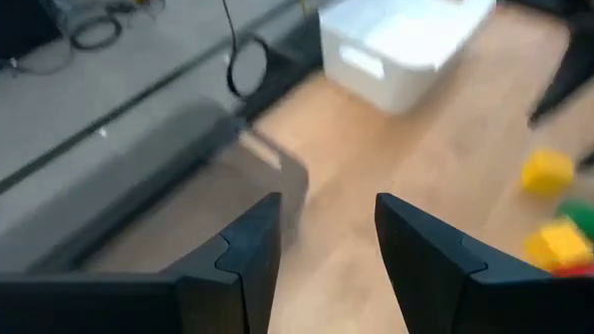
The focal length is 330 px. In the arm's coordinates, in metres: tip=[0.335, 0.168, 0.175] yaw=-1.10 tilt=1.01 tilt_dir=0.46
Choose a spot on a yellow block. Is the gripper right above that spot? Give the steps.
Yellow block: at (547, 169)
Where the gripper would land: (310, 325)
Gap right in the picture ≈ 0.221 m
Gap up in the picture ≈ 0.122 m
Picture right, in the arm's axes = (cos(yaw), sin(yaw)) = (cos(-1.10), sin(-1.10)) = (0.454, -0.891)
Picture up, in the arm's axes = (-sin(yaw), cos(yaw)) = (0.891, 0.454)
Move = gap right × picture right + gap up × picture up = 0.221 × (0.454, -0.891) + 0.122 × (0.891, 0.454) = (0.209, -0.142) m
Target = tip + move = (0.335, 0.168) + (0.209, -0.142) = (0.544, 0.026) m
Distance to move = √(0.209² + (-0.142)²) = 0.253 m
Lined up (within 0.02 m)? 0.253 ≥ 0.02, so no
